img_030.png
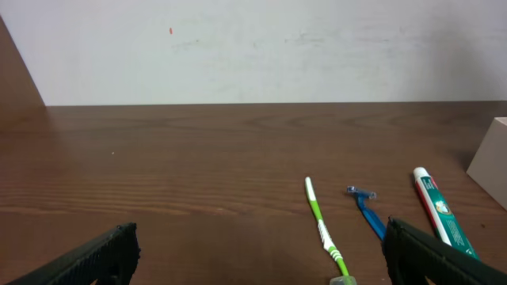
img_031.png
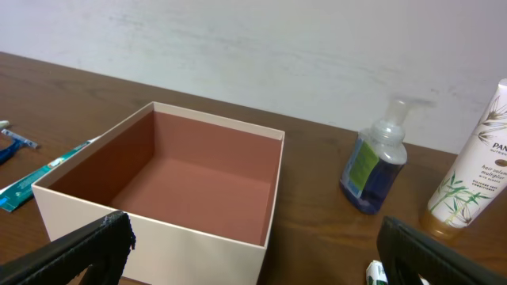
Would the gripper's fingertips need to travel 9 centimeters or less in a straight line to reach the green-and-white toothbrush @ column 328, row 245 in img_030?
no
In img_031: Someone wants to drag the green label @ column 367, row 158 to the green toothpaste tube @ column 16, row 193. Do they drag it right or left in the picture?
left
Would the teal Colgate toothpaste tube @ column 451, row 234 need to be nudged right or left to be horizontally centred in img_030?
left
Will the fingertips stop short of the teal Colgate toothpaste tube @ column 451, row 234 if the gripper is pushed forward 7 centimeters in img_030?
yes
